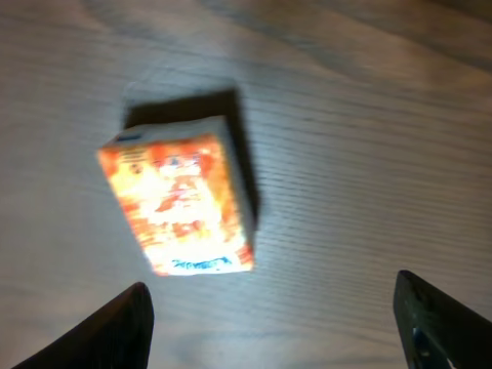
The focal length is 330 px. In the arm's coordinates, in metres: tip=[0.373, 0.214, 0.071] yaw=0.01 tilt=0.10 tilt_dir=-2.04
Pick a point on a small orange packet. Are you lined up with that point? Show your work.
Small orange packet: at (169, 165)
Going straight down, the gripper lands at: (271, 175)
Gap right in the image ≈ -0.040 m
Gap up in the image ≈ 0.018 m
Image right, in the arm's axes = (cos(yaw), sin(yaw)) = (cos(0.01), sin(0.01)) = (1.000, 0.010)
Image up, in the arm's axes = (-sin(yaw), cos(yaw)) = (-0.010, 1.000)
Move = gap right × image right + gap up × image up = -0.040 × (1.000, 0.010) + 0.018 × (-0.010, 1.000) = (-0.040, 0.018) m
New position = tip + move = (0.373, 0.214) + (-0.040, 0.018) = (0.333, 0.232) m
Distance to move = √((-0.040)² + 0.018²) = 0.044 m
Lined up (within 0.02 m)? 0.044 ≥ 0.02, so no
